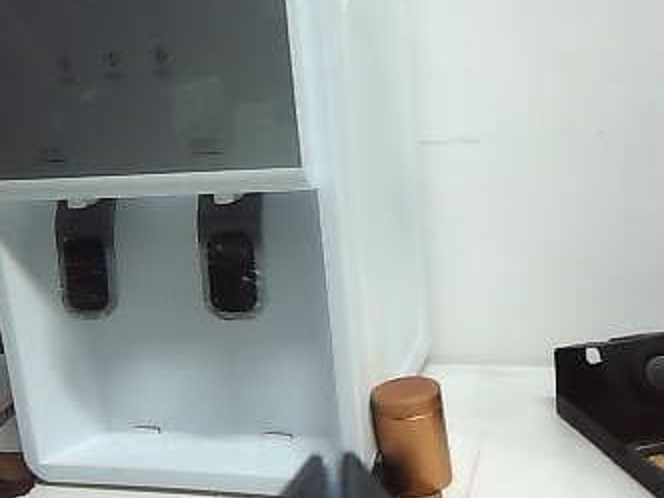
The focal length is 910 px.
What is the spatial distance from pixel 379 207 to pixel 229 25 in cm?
17.9

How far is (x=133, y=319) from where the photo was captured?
63.6 centimetres

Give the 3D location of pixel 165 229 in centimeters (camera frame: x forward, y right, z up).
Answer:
(59.3, -10.9, 1.3)

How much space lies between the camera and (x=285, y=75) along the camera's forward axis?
1.670 feet

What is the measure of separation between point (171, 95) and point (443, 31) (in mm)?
293

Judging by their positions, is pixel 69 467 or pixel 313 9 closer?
pixel 313 9

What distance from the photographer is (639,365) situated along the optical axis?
60.9 cm

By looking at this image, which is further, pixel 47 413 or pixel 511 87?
pixel 511 87

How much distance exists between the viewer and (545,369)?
77.1cm

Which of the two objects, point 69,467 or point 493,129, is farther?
point 493,129

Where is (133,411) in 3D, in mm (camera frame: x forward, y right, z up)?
(677, -148, -121)

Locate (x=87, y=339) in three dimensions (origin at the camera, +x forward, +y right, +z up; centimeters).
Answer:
(65.7, -17.8, -6.5)

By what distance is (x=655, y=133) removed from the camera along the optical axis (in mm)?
718

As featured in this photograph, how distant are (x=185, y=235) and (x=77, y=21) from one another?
0.485 ft

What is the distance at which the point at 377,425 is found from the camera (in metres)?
0.597

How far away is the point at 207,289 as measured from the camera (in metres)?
0.576

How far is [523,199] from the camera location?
761 millimetres

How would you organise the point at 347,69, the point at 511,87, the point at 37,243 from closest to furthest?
the point at 347,69, the point at 37,243, the point at 511,87

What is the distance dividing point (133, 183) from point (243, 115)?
86mm

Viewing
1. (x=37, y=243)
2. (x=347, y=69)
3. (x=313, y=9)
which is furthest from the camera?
(x=37, y=243)

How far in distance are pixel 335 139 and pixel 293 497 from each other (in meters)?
0.450

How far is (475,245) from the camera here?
78.3 cm

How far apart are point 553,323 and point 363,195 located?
27.3cm
